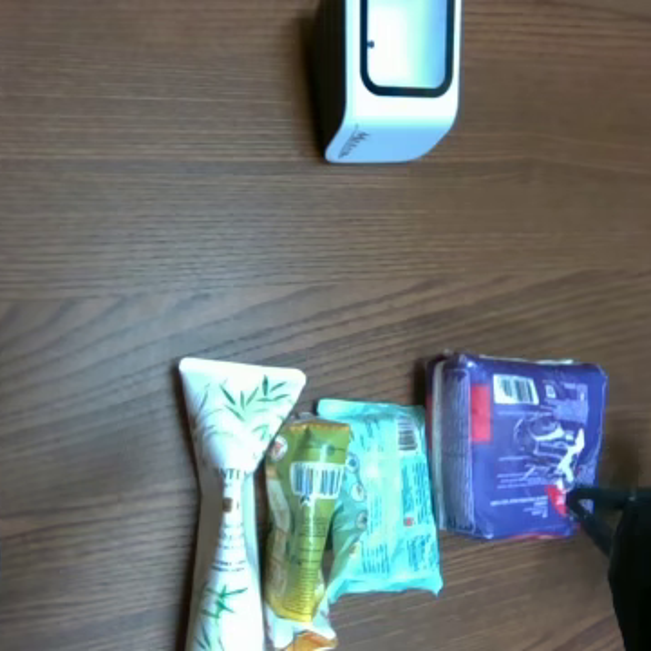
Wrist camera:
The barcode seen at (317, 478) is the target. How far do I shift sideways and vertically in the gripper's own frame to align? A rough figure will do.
Right: 1 cm and down: 16 cm.
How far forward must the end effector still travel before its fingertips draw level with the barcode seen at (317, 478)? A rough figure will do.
20 cm.
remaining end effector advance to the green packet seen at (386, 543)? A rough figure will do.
20 cm.
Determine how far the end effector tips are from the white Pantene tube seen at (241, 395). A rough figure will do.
27 cm.
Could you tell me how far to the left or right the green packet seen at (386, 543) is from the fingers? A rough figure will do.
Right: 6 cm.
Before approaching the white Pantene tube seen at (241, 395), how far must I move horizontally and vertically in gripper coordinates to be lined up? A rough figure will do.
Left: 3 cm and down: 13 cm.
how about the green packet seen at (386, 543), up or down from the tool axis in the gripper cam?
Down.
